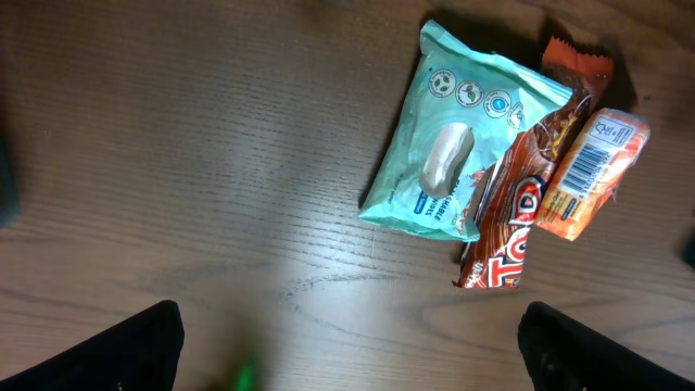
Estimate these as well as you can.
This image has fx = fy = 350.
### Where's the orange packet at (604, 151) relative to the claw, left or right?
right

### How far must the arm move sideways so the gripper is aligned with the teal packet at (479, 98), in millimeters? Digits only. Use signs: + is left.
-66

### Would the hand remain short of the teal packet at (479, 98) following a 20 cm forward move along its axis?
no

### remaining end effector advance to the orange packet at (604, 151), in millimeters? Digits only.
121

